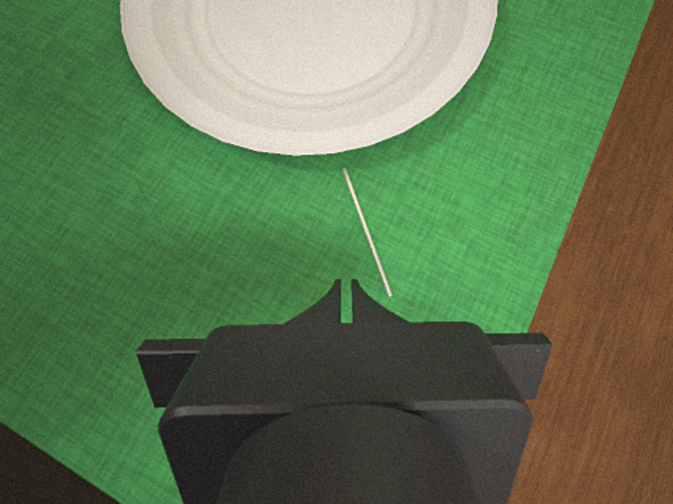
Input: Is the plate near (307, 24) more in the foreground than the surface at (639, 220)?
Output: Yes.
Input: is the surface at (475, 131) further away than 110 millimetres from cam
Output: Yes.
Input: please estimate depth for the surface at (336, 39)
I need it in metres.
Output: Depth: 0.212 metres.
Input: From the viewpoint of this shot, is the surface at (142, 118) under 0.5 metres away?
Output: Yes.
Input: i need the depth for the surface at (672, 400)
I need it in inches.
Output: It's roughly 28.2 inches from the lens.
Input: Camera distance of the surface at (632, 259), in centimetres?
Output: 77.3 centimetres.
